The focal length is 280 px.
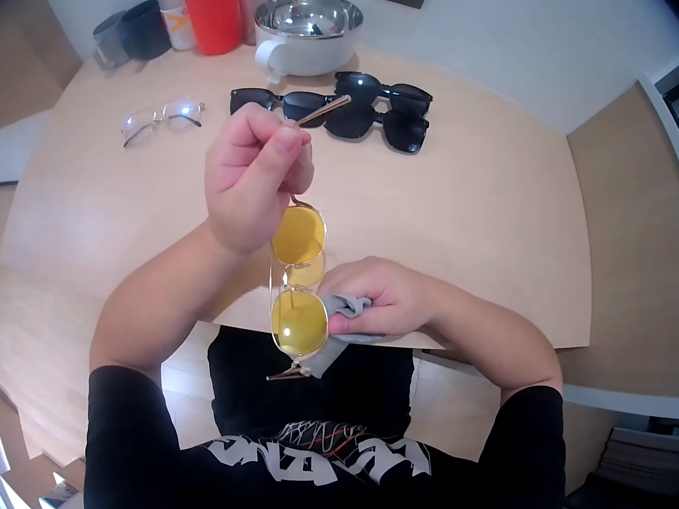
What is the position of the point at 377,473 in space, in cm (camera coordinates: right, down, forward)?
(4.1, 21.7, 21.4)

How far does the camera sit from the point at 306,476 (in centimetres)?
21.2

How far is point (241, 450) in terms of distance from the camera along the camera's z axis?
0.234 m

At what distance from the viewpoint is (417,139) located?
0.360m

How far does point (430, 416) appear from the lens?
0.991 meters

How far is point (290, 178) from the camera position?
19.5 centimetres

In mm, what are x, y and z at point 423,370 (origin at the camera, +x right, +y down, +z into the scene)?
(365, 492, 1083)

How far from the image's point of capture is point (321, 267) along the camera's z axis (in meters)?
0.316

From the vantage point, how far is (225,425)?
449 mm

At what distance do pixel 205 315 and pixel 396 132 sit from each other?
1.087 feet

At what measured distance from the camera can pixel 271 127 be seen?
0.155 m

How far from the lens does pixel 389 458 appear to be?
22.7 centimetres

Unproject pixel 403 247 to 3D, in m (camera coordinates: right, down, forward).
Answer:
(0.079, -0.009, 0.336)
